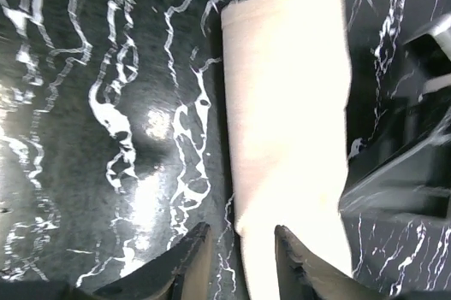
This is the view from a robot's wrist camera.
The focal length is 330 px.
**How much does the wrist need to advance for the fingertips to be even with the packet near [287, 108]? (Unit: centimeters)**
10.6 cm.

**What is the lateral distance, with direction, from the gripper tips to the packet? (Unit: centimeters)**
Right by 2.7 cm.

